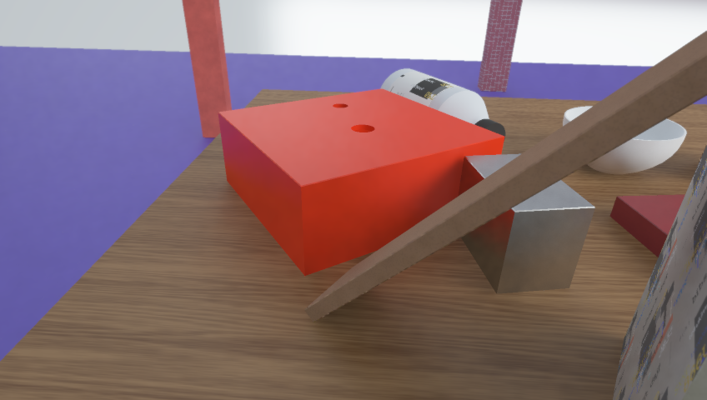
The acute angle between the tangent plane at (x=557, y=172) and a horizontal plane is 90 degrees.
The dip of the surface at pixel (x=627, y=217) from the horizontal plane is 90 degrees.
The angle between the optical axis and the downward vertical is 62 degrees.
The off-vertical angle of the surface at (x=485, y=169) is 90 degrees.
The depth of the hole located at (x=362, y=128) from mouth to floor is 0.4 centimeters.
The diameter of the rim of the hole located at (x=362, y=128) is 1.7 centimeters.
